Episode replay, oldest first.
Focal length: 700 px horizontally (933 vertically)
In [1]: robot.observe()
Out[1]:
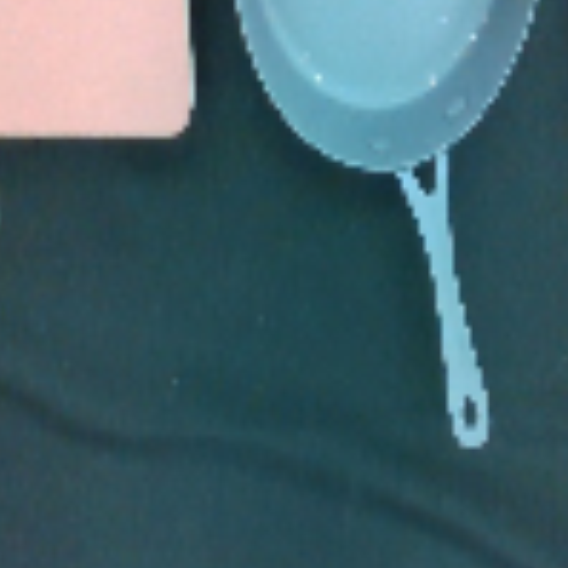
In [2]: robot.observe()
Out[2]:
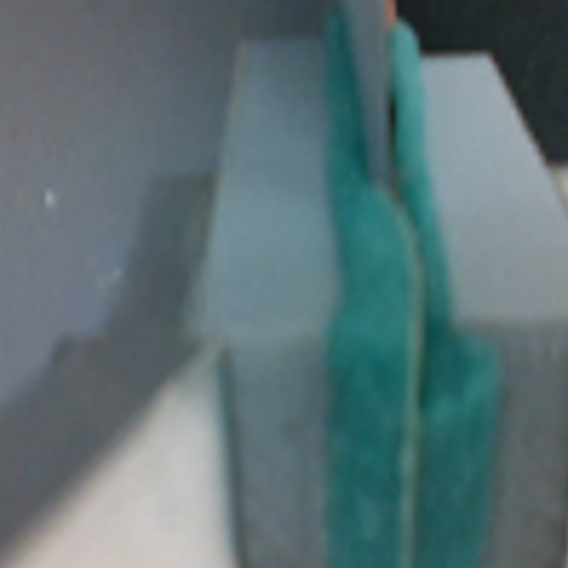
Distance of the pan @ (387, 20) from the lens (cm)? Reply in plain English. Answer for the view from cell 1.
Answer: I'd say 29.2 cm.
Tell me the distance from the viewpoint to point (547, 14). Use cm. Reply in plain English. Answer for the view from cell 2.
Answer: About 15.9 cm.
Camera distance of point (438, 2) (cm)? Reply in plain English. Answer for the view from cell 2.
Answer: Close to 15.8 cm.
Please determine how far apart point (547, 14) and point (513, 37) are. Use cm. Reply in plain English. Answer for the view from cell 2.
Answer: It's about 0.8 cm.
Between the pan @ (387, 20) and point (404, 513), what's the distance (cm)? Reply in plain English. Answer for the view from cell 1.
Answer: About 19.5 cm apart.
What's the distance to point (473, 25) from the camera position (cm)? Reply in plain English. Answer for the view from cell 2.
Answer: Roughly 16.0 cm from the viewpoint.
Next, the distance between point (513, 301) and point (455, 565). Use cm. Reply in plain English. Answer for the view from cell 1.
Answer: Approximately 12.2 cm.
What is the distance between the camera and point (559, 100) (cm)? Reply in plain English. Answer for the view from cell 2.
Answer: Roughly 16.5 cm.
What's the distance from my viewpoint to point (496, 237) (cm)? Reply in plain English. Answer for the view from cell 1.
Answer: About 32.4 cm.
